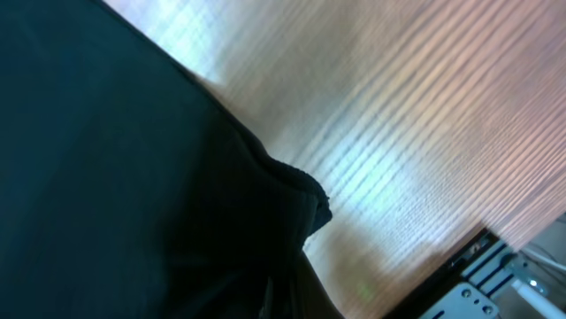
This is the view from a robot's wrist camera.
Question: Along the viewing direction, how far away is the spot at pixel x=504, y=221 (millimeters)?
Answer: The depth is 287 millimeters.

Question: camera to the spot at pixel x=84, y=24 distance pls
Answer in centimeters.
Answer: 20.6 centimeters.

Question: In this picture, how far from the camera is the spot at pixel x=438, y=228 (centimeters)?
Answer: 27.9 centimeters from the camera.

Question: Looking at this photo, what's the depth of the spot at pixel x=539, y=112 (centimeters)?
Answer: Maybe 24.8 centimeters.

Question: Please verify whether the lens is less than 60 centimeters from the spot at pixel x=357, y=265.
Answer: Yes.

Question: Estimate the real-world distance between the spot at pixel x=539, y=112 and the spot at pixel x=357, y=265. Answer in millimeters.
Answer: Straight line: 211 millimeters.

